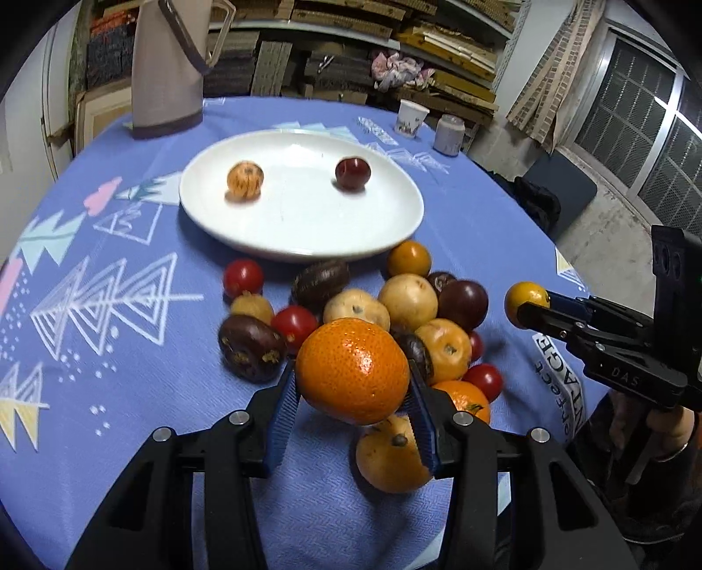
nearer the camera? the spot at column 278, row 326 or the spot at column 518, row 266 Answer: spot at column 278, row 326
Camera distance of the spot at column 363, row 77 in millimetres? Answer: 1106
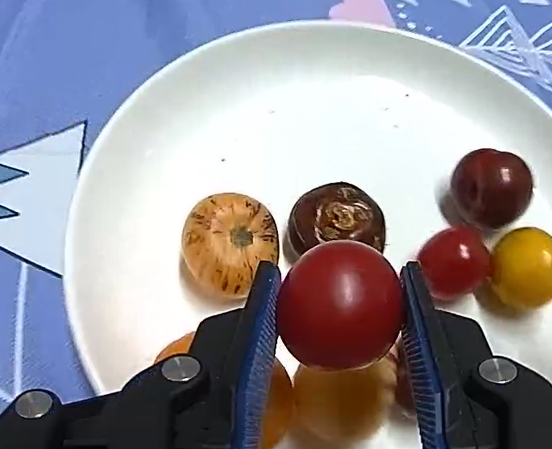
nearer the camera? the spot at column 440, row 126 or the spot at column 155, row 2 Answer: spot at column 440, row 126
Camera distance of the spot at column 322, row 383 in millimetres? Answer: 151
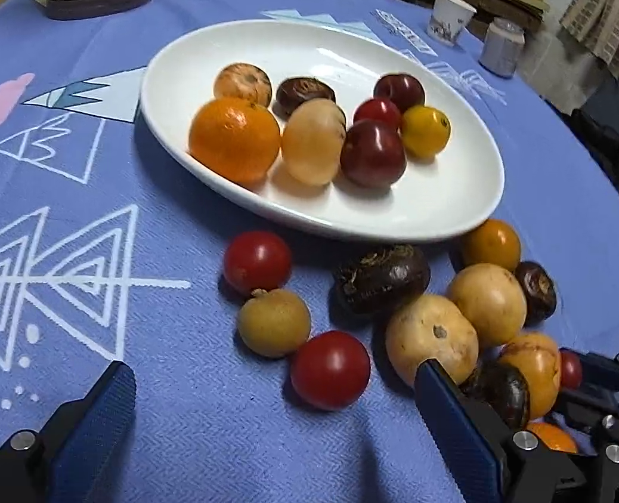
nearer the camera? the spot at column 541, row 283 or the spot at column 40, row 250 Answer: spot at column 40, row 250
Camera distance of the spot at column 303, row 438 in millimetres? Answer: 134
